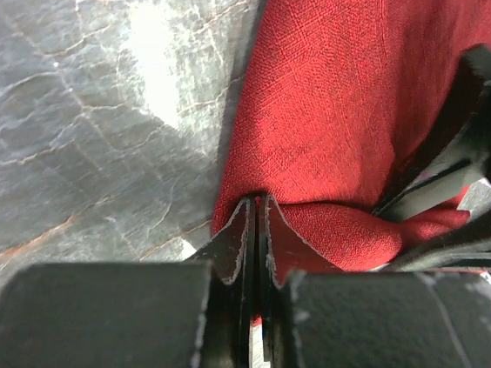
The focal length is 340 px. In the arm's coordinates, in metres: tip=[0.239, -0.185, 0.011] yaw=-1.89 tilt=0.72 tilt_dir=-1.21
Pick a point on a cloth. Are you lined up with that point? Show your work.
Cloth: pixel (366, 30)
Spot straight below the gripper: (251, 197)
Error right in the picture ≈ 0.053 m
Error up in the picture ≈ 0.068 m
Picture right, in the arm's axes = (cos(yaw), sin(yaw)) = (cos(-1.89), sin(-1.89)) = (-0.314, -0.949)
Picture up, in the arm's axes = (-sin(yaw), cos(yaw)) = (0.949, -0.314)
Move = error right × picture right + error up × picture up = 0.053 × (-0.314, -0.949) + 0.068 × (0.949, -0.314) = (0.048, -0.072) m
Target = tip + move = (0.239, -0.185) + (0.048, -0.072) = (0.287, -0.257) m
Distance to move = √(0.048² + (-0.072)²) = 0.087 m
Lined up (within 0.02 m)? 0.087 ≥ 0.02, so no
